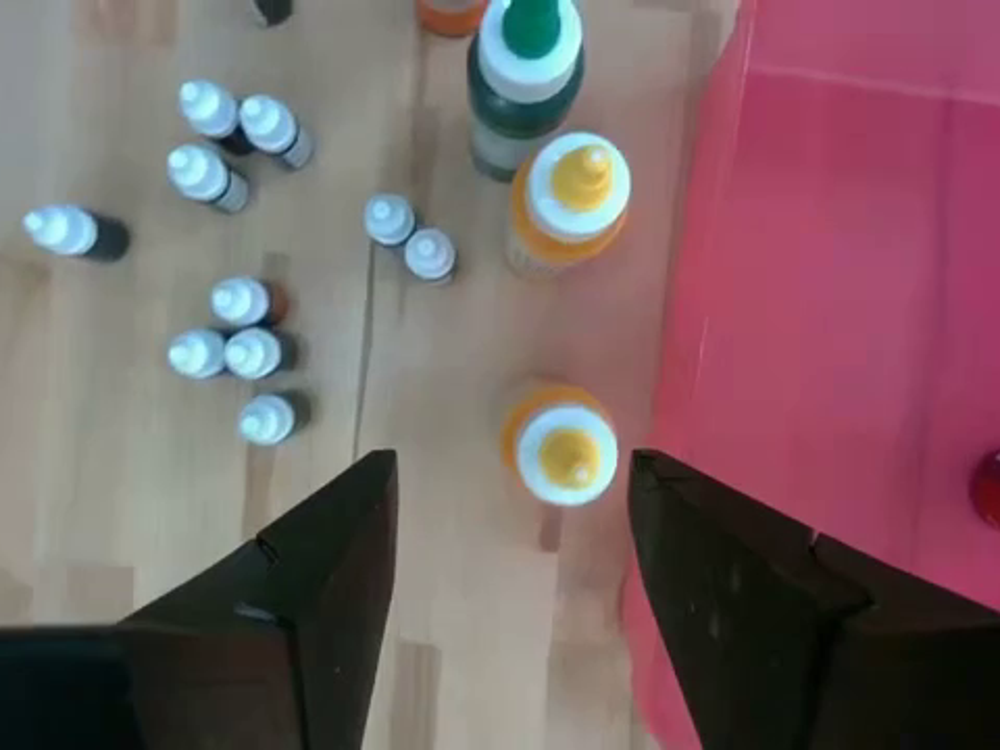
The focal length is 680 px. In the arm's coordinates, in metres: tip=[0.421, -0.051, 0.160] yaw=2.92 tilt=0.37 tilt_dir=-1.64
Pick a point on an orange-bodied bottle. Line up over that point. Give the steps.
Orange-bodied bottle: pixel (559, 442)
Going straight down, the gripper lands at: (518, 447)
Error right in the image ≈ 0.011 m
Error up in the image ≈ 0.001 m
Image right, in the arm's axes = (cos(yaw), sin(yaw)) = (cos(2.92), sin(2.92)) = (-0.976, 0.220)
Image up, in the arm's axes = (-sin(yaw), cos(yaw)) = (-0.220, -0.976)
Move = error right × image right + error up × image up = 0.011 × (-0.976, 0.220) + 0.001 × (-0.220, -0.976) = (-0.011, 0.001) m
New position = tip + move = (0.421, -0.051) + (-0.011, 0.001) = (0.410, -0.050) m
Distance to move = √((-0.011)² + 0.001²) = 0.011 m
Already lined up (within 0.02 m)? 0.011 < 0.02, so yes
